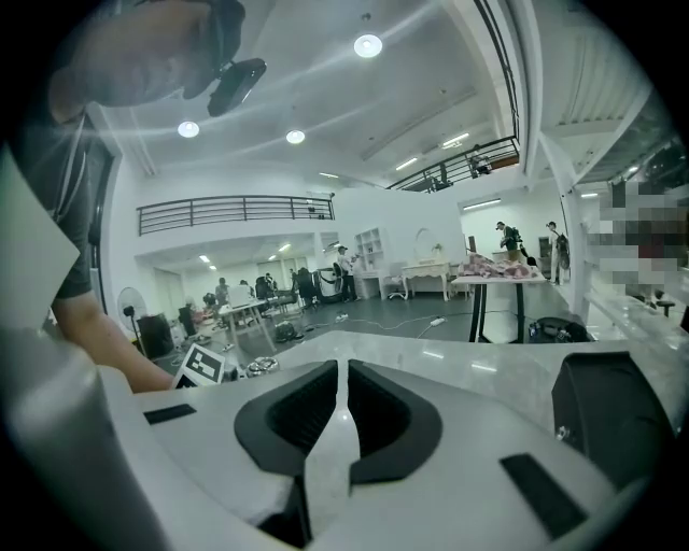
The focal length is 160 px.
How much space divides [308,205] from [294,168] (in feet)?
5.369

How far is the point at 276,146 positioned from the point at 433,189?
561.3 cm

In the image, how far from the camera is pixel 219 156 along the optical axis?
359.7 centimetres

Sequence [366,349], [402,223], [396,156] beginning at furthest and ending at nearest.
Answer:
[396,156], [402,223], [366,349]

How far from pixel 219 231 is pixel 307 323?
3596 millimetres

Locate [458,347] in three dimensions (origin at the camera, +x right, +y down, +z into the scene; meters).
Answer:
(0.313, 0.180, 0.377)

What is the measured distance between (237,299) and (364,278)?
11.186 ft

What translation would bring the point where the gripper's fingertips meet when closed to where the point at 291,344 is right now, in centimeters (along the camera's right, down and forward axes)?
(-83.0, 95.5, 232.1)

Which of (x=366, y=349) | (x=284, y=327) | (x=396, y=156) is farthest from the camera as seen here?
(x=396, y=156)

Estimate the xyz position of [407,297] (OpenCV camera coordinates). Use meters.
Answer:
(1.578, 0.401, 3.885)

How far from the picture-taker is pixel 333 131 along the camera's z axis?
4906 millimetres

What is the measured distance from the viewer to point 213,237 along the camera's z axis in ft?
12.270

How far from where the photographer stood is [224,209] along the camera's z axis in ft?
13.184

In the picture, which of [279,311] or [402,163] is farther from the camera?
[402,163]

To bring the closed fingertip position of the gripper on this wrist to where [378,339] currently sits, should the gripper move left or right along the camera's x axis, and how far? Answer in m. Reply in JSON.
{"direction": "right", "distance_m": 0.127}

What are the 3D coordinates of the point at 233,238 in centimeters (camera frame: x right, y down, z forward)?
(-316.3, -123.3, 405.2)

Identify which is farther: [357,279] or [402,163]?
[402,163]

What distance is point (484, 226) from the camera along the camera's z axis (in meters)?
4.372

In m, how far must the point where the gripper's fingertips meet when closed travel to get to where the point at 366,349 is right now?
0.428

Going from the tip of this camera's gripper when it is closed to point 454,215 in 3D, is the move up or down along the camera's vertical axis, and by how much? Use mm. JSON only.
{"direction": "up", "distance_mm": 1494}

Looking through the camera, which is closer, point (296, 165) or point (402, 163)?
point (296, 165)

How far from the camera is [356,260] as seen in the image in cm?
521.1

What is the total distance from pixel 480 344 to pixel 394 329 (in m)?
2.076

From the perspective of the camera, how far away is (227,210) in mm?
4090

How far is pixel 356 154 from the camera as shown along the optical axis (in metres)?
6.494

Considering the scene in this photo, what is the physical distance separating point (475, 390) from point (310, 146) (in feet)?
25.341

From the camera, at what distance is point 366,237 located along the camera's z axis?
4.847 m
